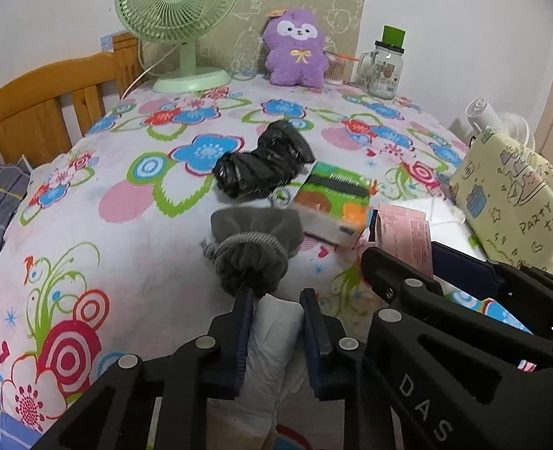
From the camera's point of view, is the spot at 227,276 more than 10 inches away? no
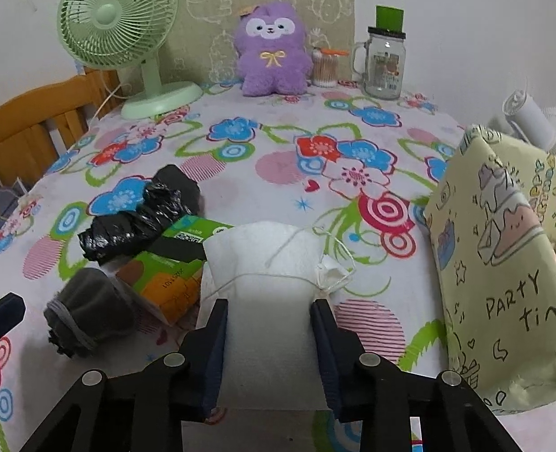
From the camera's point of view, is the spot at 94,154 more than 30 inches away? no
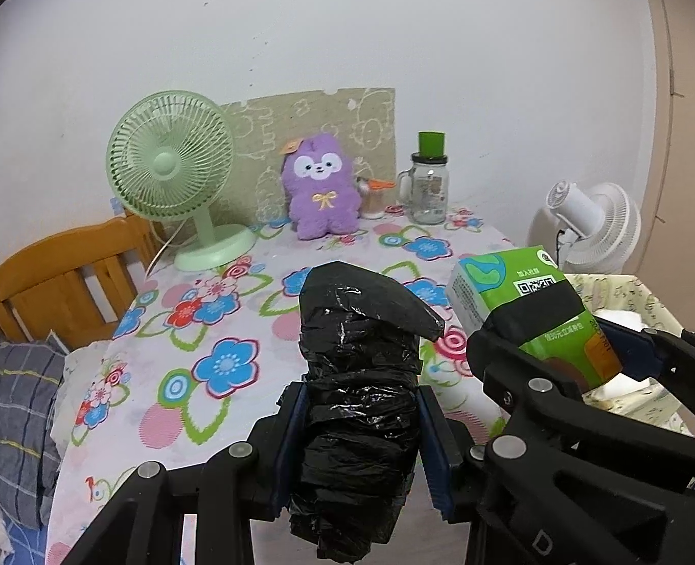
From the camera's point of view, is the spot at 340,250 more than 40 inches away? no
